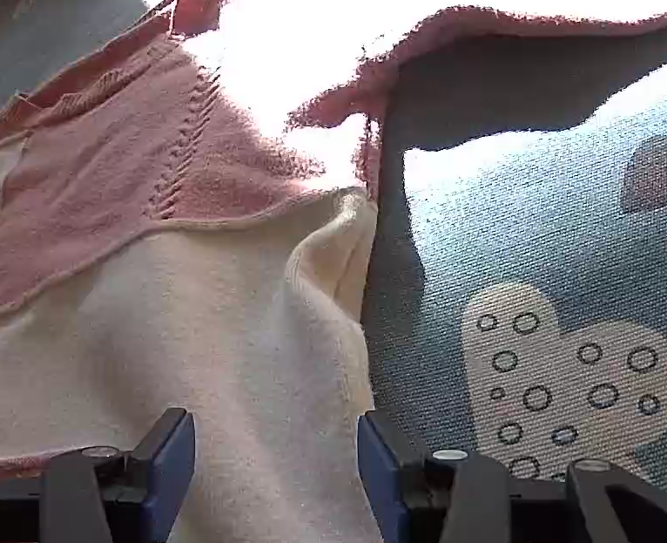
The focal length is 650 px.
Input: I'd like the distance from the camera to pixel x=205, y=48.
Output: 419 millimeters
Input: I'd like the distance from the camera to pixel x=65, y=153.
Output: 425 millimeters
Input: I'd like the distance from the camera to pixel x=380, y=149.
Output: 286 millimeters
